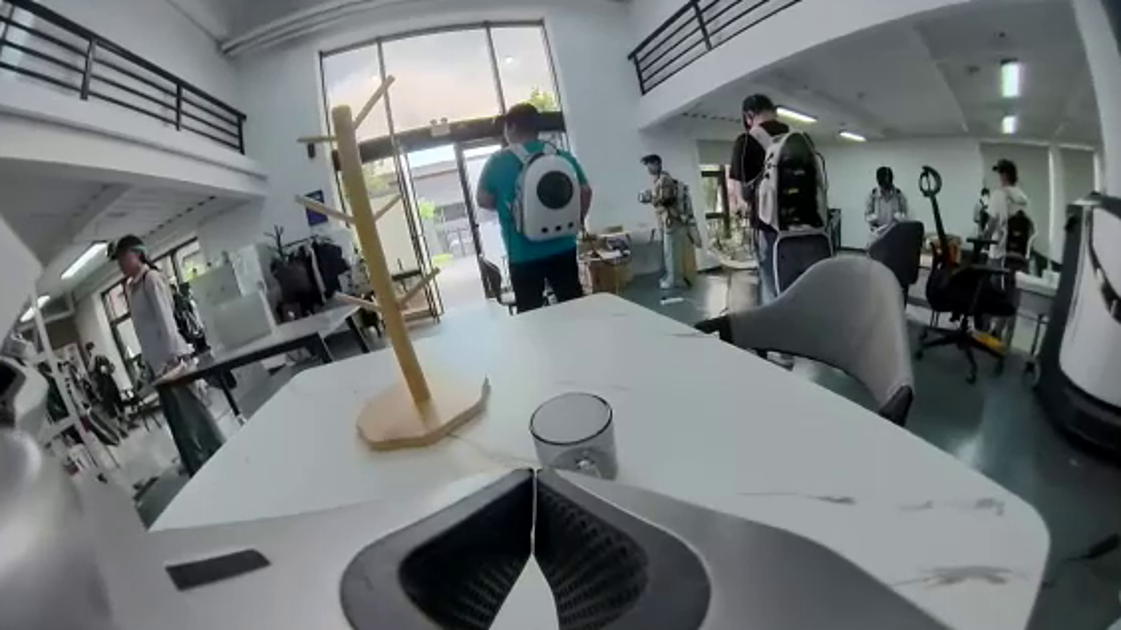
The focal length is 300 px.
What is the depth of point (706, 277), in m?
3.74
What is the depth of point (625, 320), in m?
0.48
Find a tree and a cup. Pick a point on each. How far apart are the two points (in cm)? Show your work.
Tree: at (398, 307), depth ~ 29.8 cm
Cup: at (571, 434), depth ~ 18.0 cm
Difference in the image plane ~ 19.0 cm
Depth difference = 29.8 - 18.0 = 11.8 cm
Total distance = sqrt(difference in the image plane**2 + depth difference**2) = sqrt(19.0**2 + 11.8**2) = 22.4 cm
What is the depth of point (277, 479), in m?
0.23
